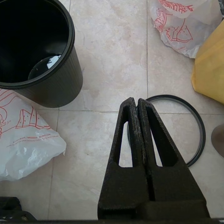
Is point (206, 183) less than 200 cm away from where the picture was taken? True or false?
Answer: True
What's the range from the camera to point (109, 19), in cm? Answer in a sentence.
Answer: The distance between the lens and point (109, 19) is 74.5 cm.
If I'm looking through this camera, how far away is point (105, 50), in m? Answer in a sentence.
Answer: From the viewpoint of this photo, point (105, 50) is 0.723 m away.
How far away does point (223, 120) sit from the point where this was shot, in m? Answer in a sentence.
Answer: The z-distance from the camera to point (223, 120) is 0.653 m.
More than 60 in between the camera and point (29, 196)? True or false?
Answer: False
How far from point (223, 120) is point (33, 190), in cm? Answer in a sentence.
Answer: The Euclidean distance from point (33, 190) to point (223, 120) measures 65.8 cm.
